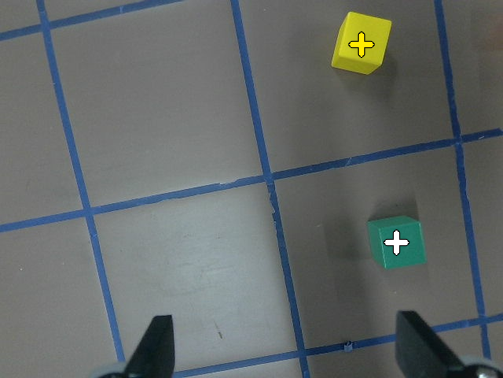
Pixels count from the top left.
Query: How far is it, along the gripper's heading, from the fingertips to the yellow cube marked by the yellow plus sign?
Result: roughly 263 millimeters
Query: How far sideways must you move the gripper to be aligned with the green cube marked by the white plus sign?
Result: 151 millimeters right
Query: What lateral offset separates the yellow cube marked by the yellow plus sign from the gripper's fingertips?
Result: 103 millimeters right
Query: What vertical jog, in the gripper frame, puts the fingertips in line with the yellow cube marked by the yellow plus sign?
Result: 189 millimeters up
